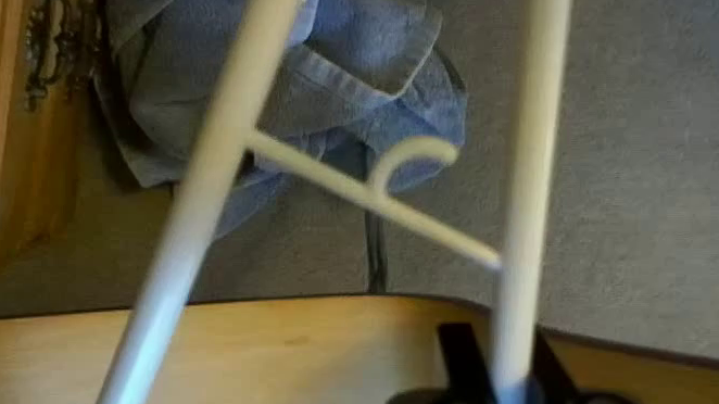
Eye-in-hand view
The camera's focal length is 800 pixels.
Measured from the camera, the spot at [360, 355] is 0.59 metres away.
The camera sees the spot at [98, 135] at a depth of 0.88 metres.
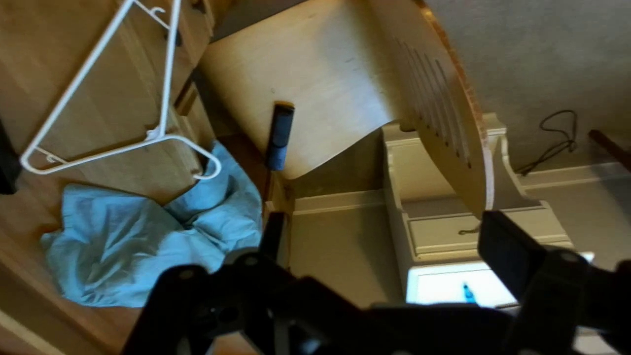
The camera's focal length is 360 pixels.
Measured from the camera, the seat seen at [335, 73] is 0.88 metres away.
The camera sees the spot at [308, 67] at a depth of 0.87 metres.
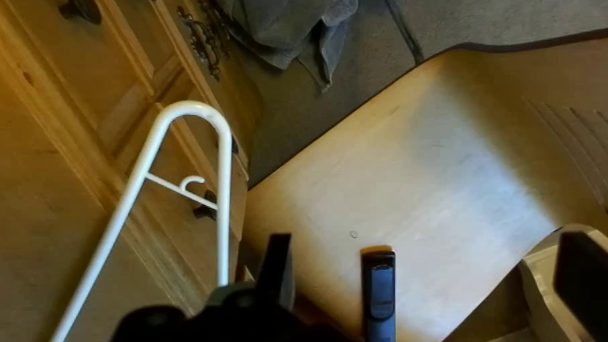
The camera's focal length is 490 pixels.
Measured from the camera, the chair seat seen at [426, 166] is 0.71 metres away.
The camera sees the spot at [225, 225] at a depth of 0.32 metres.
